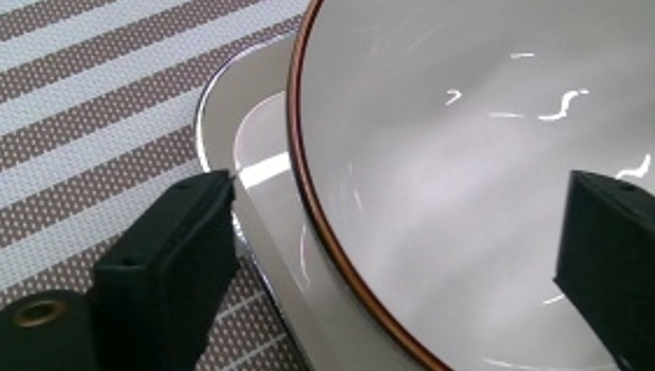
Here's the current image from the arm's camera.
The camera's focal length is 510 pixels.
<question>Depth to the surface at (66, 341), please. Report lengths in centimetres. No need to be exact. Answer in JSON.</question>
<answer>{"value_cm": 7}</answer>
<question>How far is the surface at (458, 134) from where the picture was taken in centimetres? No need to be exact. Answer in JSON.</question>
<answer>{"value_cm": 15}</answer>
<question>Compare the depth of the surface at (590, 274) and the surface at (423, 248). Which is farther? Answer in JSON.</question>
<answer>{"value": "surface at (423, 248)"}</answer>
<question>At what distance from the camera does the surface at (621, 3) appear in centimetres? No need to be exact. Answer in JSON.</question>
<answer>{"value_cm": 12}</answer>
